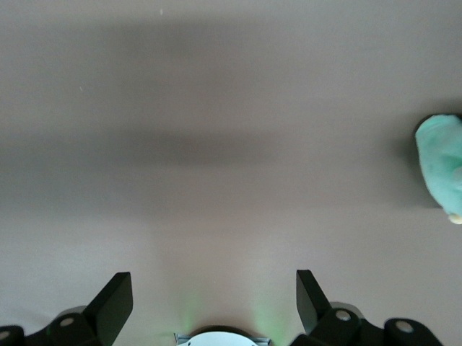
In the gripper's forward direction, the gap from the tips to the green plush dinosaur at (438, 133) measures 10 cm.
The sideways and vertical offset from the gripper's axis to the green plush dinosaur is 20 cm right and 9 cm up.
